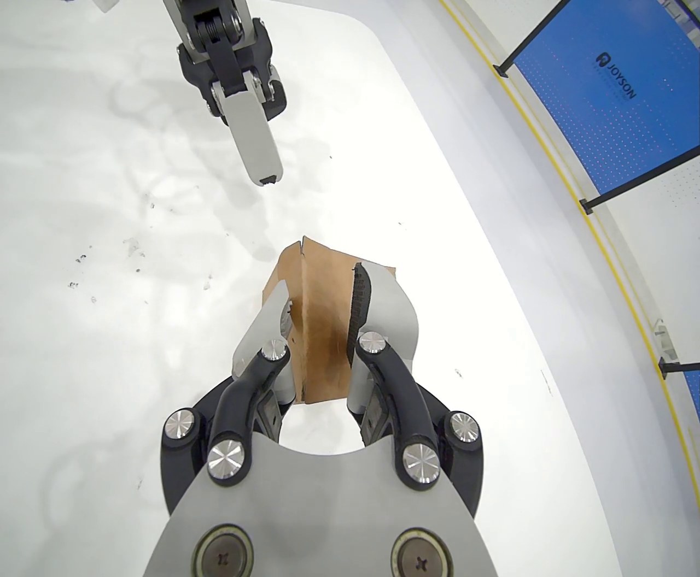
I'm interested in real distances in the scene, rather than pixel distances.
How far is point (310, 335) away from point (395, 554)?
0.251 ft

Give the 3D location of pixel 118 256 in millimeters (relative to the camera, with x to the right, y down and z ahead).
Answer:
(-164, -22, 200)

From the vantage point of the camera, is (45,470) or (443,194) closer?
(45,470)

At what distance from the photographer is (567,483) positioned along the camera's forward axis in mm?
290

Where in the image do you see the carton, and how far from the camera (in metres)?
[320,334], 0.116 metres

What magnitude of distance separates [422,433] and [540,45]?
331.0cm

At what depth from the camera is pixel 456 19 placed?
224.4cm

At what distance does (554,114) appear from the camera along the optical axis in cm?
209.3

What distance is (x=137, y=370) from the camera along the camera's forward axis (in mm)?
184

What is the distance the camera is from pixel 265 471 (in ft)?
0.189

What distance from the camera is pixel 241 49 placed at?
0.437 ft

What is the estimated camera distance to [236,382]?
0.079 m

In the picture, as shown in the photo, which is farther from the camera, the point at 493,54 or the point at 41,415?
the point at 493,54

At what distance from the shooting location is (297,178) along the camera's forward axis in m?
0.279

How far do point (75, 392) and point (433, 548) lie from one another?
0.225 m

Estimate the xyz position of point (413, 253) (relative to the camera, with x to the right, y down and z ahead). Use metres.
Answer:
(0.092, -0.036, 0.305)

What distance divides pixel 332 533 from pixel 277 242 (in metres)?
0.225

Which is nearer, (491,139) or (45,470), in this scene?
(45,470)
